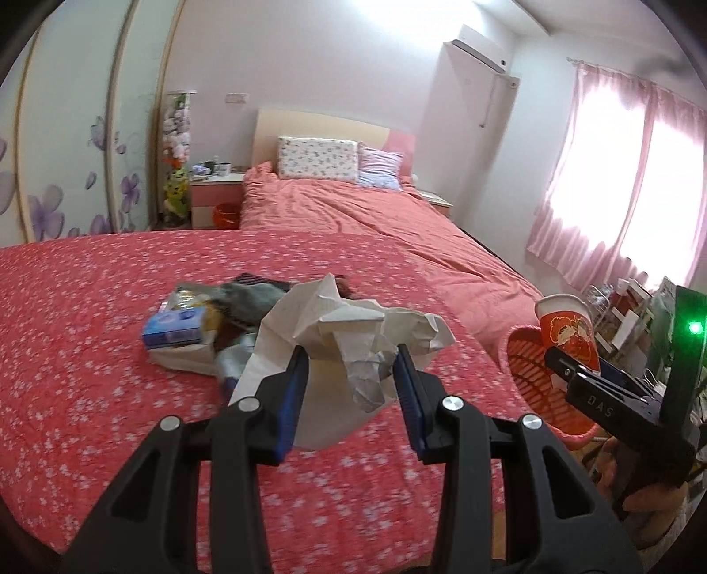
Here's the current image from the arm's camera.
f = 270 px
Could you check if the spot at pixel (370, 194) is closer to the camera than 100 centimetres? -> no
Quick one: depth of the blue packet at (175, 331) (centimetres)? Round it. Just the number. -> 22
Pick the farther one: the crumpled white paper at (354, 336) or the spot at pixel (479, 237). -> spot at pixel (479, 237)
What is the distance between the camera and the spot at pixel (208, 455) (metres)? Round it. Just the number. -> 0.06
